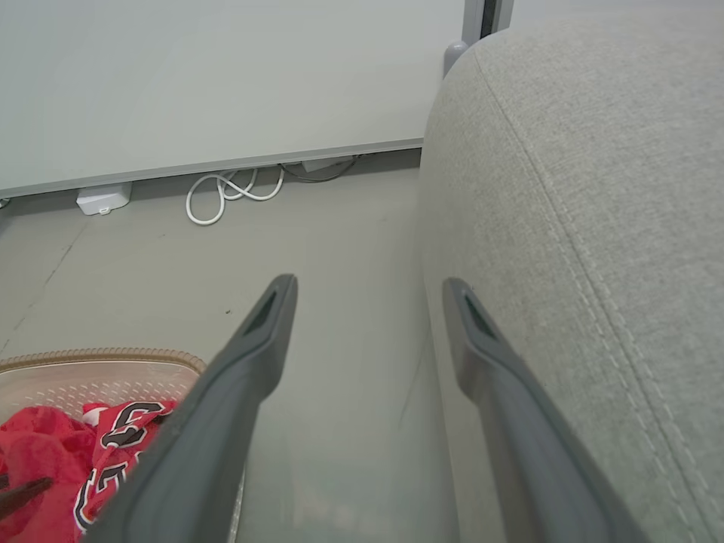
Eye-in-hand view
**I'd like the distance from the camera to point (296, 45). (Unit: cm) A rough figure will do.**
Roughly 55 cm

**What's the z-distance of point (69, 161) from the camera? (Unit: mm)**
Roughly 671 mm

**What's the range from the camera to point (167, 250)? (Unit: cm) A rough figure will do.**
Roughly 66 cm

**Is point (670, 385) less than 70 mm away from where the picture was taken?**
No

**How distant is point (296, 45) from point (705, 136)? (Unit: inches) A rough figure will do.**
Roughly 21 in

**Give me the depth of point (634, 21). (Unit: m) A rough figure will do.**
Roughly 0.26 m

